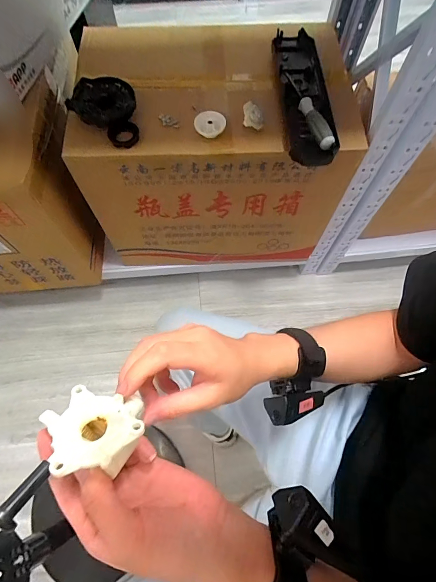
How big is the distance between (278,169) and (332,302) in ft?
2.040

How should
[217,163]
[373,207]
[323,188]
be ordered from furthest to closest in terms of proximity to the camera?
[373,207], [323,188], [217,163]

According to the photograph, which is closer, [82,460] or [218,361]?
[82,460]

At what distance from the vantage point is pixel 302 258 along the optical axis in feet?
3.409

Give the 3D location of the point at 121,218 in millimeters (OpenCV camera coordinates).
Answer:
(-240, -181, 819)

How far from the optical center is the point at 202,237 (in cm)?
90.5

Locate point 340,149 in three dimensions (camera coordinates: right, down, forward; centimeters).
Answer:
(22.6, -26.0, 60.5)

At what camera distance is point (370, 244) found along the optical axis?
3.342 ft

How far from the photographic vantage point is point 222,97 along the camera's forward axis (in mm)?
686

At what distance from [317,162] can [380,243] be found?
54.8cm

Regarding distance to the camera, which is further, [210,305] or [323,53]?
[210,305]

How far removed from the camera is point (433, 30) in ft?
1.441

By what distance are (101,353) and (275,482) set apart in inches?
30.71

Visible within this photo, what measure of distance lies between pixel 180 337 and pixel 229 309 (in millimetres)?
882

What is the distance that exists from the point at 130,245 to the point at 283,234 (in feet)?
1.402

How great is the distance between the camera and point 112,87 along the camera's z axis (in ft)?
2.058

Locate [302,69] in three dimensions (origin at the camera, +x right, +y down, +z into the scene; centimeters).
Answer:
(17.0, -44.4, 66.0)

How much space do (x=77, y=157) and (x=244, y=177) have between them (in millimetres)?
328

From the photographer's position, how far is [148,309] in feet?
3.753

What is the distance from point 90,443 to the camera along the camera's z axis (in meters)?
0.203

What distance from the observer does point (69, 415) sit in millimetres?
216

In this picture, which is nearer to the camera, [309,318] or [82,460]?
[82,460]

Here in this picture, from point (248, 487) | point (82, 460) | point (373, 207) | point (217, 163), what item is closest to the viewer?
point (82, 460)
